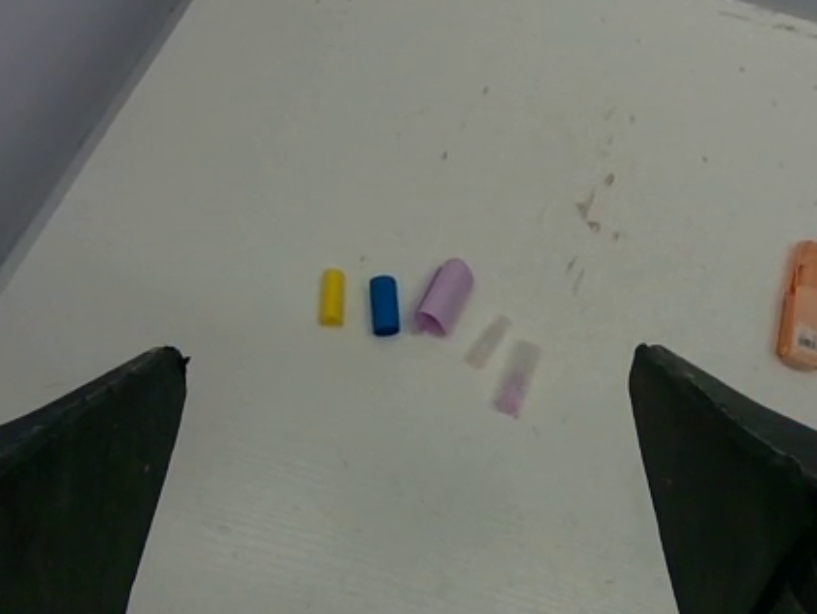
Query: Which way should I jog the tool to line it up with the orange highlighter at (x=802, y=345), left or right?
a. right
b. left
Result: a. right
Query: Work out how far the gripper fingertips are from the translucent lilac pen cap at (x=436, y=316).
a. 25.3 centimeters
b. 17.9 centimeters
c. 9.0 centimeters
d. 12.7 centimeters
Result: a. 25.3 centimeters
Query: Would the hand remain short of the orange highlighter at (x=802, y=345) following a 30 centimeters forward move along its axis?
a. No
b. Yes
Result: a. No
